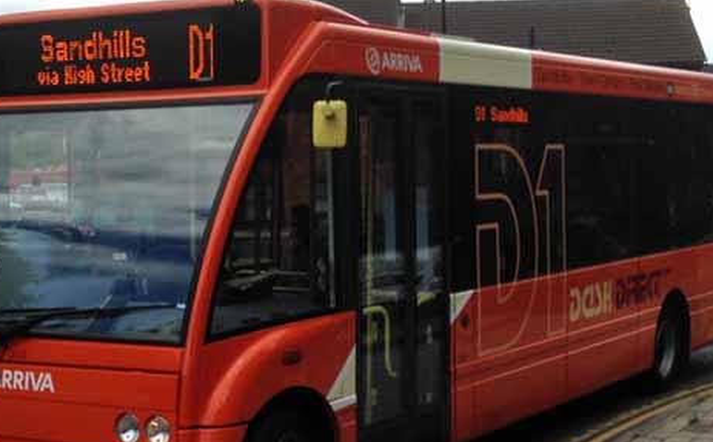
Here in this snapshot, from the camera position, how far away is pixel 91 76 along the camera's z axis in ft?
22.0

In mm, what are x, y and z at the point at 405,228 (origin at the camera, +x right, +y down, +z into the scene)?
(278, 44, 7460)

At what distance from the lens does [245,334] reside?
6157 millimetres

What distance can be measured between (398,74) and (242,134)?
4.99 feet

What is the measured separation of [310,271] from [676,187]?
561cm

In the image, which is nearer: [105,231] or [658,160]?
[105,231]

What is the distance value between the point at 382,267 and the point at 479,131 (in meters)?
1.50

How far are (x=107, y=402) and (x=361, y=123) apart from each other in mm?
2083

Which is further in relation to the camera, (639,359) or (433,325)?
(639,359)

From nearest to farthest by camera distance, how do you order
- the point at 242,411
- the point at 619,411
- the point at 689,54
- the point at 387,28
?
the point at 242,411, the point at 387,28, the point at 619,411, the point at 689,54

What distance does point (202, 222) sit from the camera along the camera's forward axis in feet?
19.9

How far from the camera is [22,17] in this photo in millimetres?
6989

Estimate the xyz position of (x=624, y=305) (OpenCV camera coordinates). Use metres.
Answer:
(2.10, 0.67, 10.42)

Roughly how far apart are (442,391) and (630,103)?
12.4 feet

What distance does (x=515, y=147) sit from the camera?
28.8 ft

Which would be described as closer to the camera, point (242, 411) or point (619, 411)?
point (242, 411)

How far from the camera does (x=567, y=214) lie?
31.1 feet

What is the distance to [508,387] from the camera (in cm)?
865

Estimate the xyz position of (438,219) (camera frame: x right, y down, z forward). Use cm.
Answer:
(48, -1, 781)

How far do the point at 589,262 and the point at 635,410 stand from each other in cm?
159

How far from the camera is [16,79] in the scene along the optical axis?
6922 millimetres

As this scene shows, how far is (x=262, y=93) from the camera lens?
634 centimetres

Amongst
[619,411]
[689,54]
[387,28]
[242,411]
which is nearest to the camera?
[242,411]
